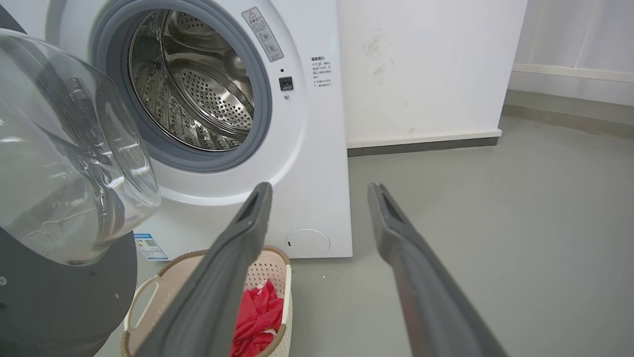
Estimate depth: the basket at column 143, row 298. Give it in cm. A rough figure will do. 49 cm
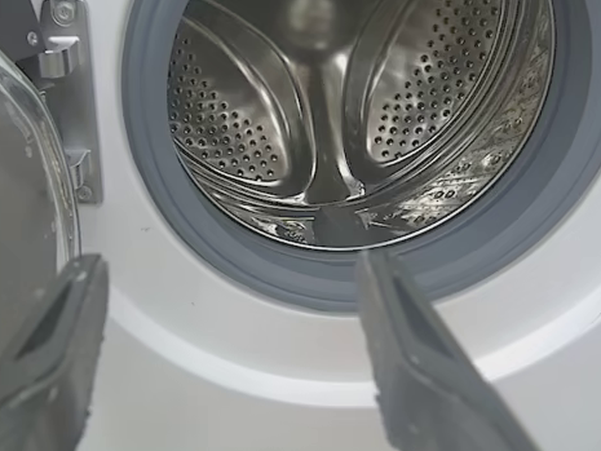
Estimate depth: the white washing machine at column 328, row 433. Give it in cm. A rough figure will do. 54 cm
